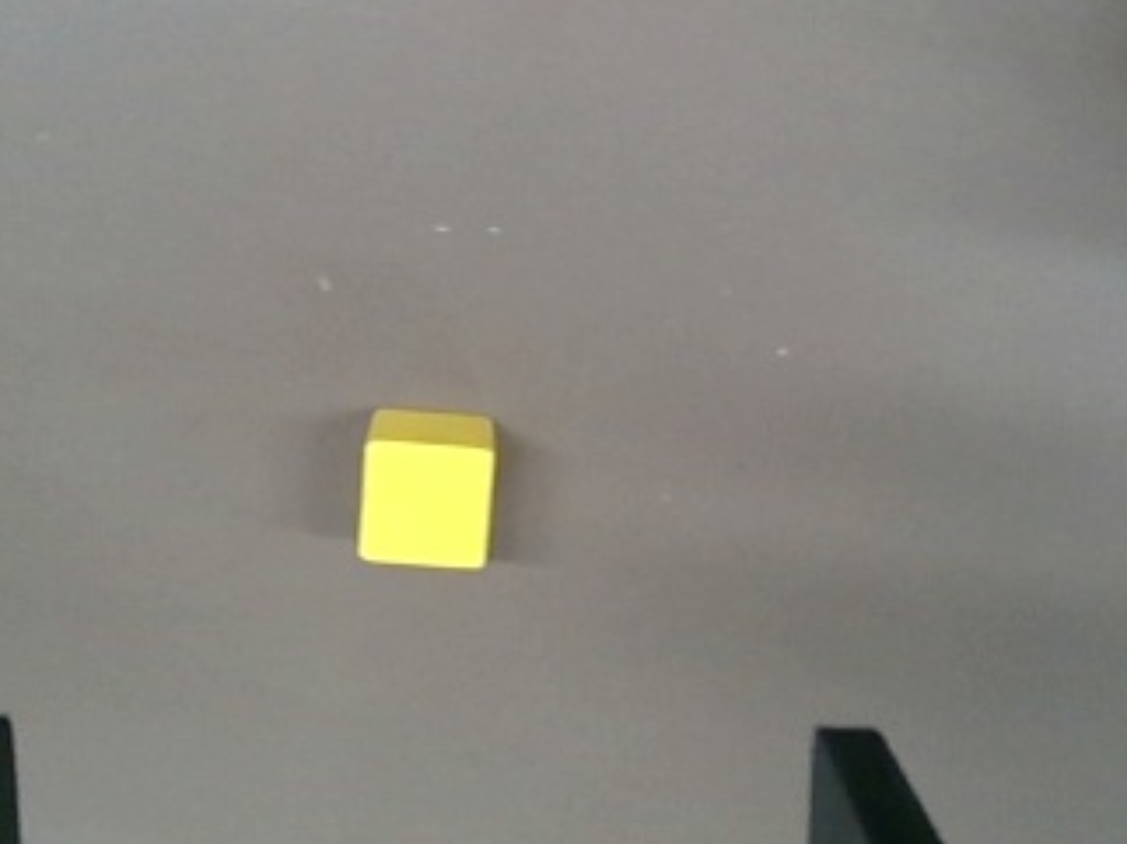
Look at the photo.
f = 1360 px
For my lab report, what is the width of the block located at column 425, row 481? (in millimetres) 51
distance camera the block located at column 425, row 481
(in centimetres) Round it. 53
